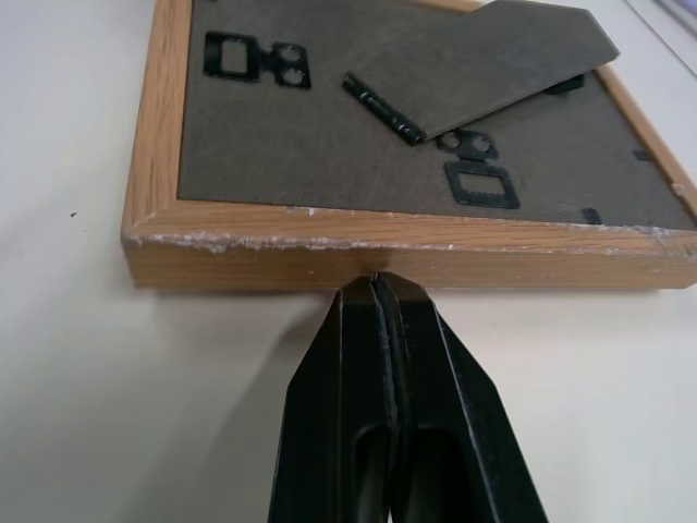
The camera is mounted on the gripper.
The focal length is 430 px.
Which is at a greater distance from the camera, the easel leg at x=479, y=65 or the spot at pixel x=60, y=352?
Between the easel leg at x=479, y=65 and the spot at pixel x=60, y=352, the one lying at greater depth is the easel leg at x=479, y=65.
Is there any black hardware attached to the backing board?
Yes, there are black metal hangers and a hinge on it.
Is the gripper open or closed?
It is closed.
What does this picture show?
A black gripper points at the edge of a wooden picture frame lying face down on a white surface, with its dark backing and stand facing up.
